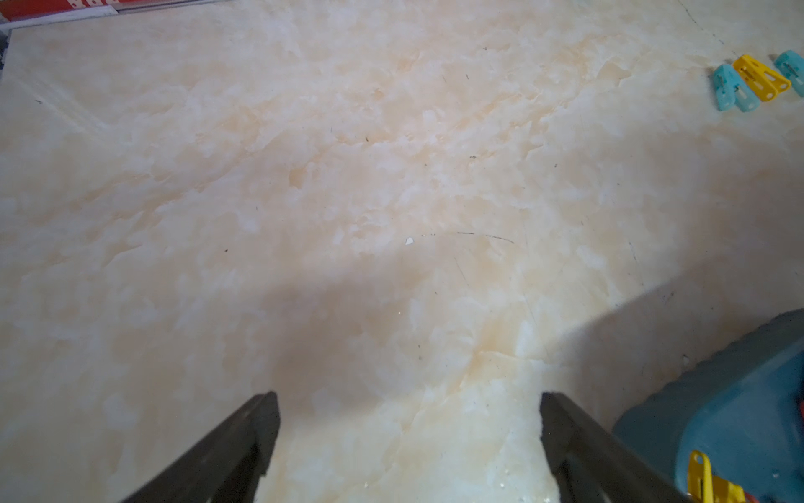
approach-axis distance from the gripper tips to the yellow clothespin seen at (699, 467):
3.1 cm
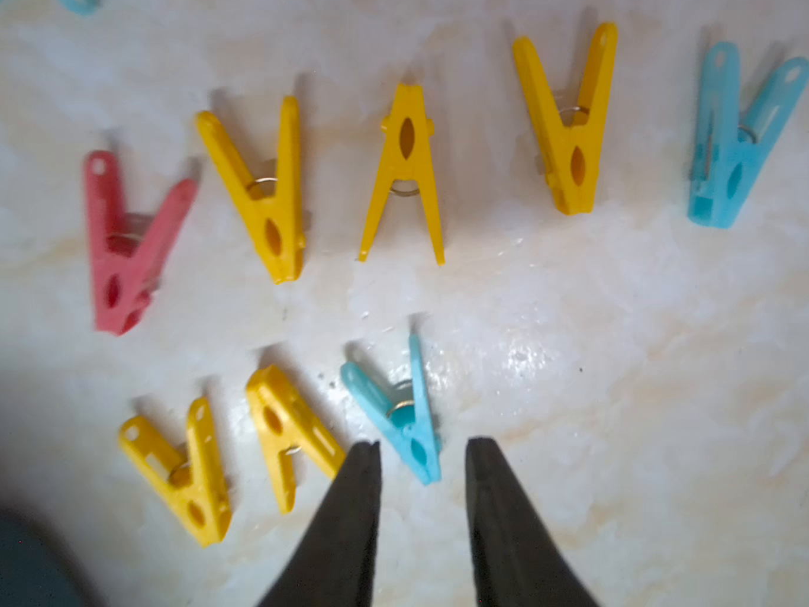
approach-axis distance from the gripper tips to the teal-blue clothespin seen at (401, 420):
4.6 cm
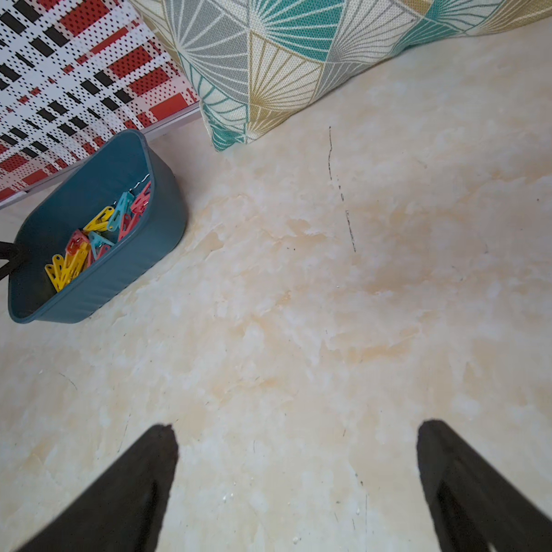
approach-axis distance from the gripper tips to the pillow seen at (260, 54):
24.5 cm
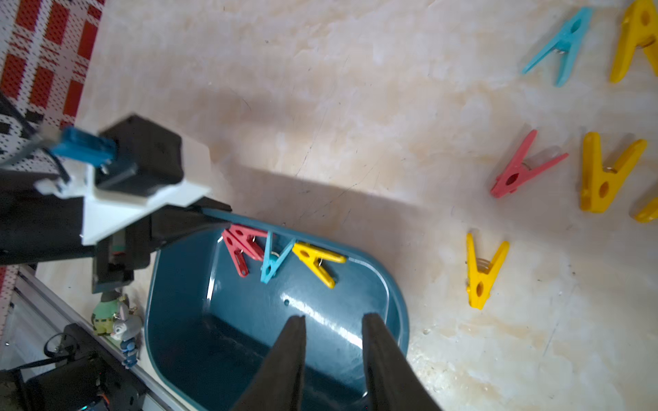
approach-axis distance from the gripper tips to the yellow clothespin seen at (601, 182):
9.5 cm
